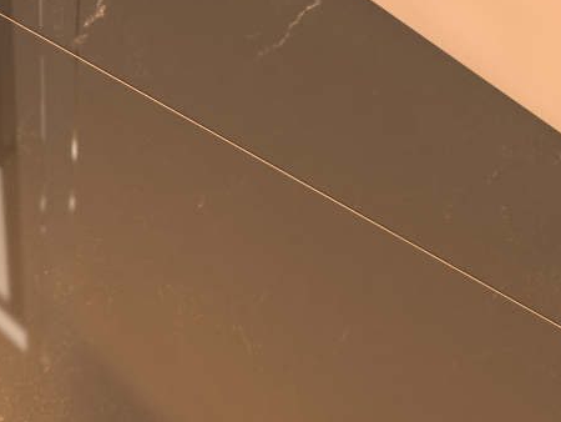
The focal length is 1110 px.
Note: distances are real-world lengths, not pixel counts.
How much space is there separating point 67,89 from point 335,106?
1.57 feet

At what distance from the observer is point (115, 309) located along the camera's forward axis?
5.55 feet

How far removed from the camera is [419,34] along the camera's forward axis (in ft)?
7.06

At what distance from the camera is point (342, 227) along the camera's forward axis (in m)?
1.86

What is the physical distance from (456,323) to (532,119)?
49 centimetres

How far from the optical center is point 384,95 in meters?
2.04

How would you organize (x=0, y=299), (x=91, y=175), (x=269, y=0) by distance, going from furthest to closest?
(x=269, y=0), (x=91, y=175), (x=0, y=299)

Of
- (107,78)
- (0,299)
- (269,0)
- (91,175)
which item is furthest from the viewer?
(269,0)

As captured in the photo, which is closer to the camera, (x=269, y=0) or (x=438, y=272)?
(x=438, y=272)

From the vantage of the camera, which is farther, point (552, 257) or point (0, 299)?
point (552, 257)

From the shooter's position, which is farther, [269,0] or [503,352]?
[269,0]

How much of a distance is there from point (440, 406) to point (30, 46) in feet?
3.12

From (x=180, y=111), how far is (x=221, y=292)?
1.22 ft

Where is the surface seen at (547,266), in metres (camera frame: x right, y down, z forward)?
(0.44, 0.09, 1.89)

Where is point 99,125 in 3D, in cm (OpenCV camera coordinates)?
(-31, -15, 189)

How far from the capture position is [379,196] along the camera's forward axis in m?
1.91

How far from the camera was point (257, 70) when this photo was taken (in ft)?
6.66

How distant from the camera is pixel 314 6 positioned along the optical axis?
2.15 meters

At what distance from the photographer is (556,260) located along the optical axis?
190 centimetres

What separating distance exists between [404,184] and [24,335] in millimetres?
707

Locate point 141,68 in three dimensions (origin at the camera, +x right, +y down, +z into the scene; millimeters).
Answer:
(-250, -256, 1984)

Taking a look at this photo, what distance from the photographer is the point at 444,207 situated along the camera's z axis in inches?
75.5

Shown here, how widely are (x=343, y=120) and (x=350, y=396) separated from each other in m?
0.54
